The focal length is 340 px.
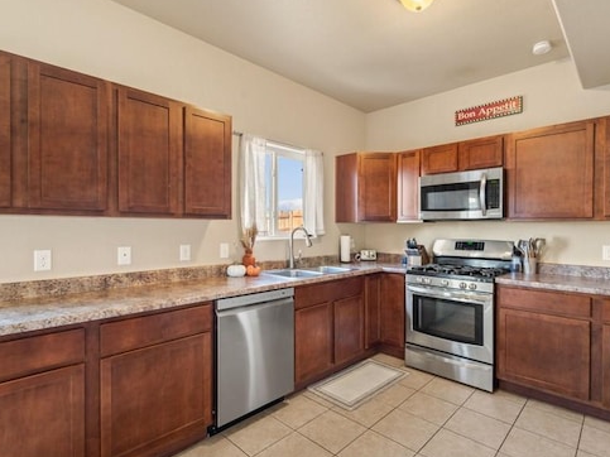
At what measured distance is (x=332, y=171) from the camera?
4.15m

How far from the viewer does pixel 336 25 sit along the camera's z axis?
2.62m

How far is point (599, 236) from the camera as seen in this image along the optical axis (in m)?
2.79

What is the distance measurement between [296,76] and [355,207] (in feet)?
5.04

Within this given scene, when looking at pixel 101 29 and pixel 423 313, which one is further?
pixel 423 313

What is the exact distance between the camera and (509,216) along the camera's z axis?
3012mm

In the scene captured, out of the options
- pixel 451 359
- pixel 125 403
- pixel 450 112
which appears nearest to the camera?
pixel 125 403

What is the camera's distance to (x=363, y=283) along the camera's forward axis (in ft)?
11.3

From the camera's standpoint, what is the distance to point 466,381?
2888 mm

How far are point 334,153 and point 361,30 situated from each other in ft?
5.35

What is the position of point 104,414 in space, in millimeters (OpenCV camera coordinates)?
(-1011, 947, 1791)

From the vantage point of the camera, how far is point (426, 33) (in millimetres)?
2676

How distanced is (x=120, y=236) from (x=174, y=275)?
0.48m

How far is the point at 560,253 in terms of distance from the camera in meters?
2.99

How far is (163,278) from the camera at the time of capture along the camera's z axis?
263 cm

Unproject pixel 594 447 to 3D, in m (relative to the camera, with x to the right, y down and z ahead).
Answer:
(1.81, 1.37, 2.02)

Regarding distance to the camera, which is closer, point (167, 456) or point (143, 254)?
point (167, 456)

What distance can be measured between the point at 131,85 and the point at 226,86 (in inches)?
32.1

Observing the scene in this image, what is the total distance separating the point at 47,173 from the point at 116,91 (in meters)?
0.63

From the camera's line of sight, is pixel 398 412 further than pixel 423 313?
No

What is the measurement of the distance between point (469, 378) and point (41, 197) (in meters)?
3.31

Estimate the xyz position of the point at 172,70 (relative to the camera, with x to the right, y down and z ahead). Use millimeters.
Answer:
(-1019, -1231, 2756)

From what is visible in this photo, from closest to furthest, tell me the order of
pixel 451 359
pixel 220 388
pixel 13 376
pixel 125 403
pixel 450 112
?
pixel 13 376
pixel 125 403
pixel 220 388
pixel 451 359
pixel 450 112
